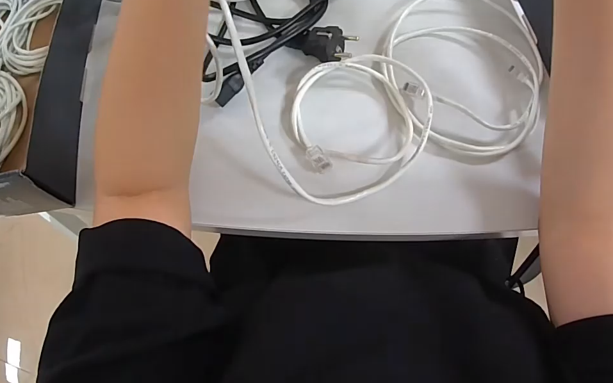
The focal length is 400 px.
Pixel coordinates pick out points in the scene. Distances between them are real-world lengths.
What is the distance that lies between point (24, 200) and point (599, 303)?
1.415ft

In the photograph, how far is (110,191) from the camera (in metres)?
0.244

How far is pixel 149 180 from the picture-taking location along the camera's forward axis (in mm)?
244

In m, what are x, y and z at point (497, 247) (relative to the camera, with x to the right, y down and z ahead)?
(0.193, 0.064, 0.368)

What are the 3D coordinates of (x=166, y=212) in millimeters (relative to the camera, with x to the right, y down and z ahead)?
(-92, 16, 251)

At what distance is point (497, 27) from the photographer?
352 millimetres

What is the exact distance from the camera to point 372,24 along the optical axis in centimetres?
36.3

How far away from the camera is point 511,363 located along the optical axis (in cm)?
20.5

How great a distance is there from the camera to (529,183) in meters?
0.300

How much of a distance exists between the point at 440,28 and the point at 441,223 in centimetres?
19.8

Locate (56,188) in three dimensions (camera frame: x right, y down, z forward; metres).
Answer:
(-0.215, 0.006, 0.291)

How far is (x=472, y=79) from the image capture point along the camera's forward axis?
0.340m

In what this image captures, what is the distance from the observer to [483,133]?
317 millimetres

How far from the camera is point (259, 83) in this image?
34.2 cm
